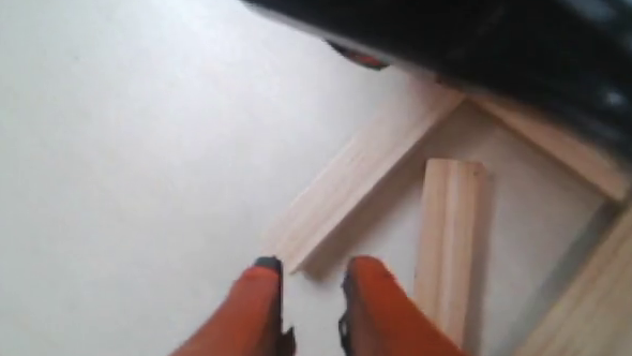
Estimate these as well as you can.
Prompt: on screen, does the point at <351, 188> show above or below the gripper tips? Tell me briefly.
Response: The point at <351, 188> appears above the gripper tips in the photo.

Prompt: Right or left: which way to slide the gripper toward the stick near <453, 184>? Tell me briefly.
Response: To line up with the stick near <453, 184>, the gripper must shift right.

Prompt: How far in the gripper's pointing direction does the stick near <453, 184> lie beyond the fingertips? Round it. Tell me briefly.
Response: The gripper's remaining advance to be level with the stick near <453, 184> is 6 cm.

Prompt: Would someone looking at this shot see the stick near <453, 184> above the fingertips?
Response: Yes.

